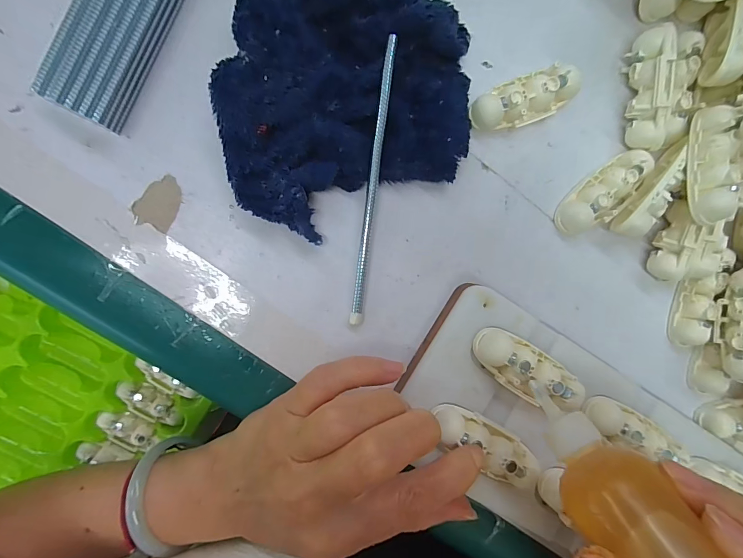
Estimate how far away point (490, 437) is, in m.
0.180
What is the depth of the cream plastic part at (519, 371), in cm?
19.1
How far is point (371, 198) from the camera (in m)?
0.190
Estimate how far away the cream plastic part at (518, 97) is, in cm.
20.3
